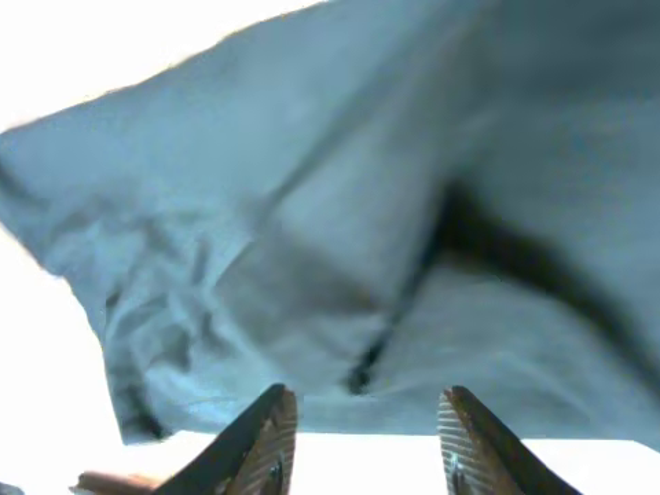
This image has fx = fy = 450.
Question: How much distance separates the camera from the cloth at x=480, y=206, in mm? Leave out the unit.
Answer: 171

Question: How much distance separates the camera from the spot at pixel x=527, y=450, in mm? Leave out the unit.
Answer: 62

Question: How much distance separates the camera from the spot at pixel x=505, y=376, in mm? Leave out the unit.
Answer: 195

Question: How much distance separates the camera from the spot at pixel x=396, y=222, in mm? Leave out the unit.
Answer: 183

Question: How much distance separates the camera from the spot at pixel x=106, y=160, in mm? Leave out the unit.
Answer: 253

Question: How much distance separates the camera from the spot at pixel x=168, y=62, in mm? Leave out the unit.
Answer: 211

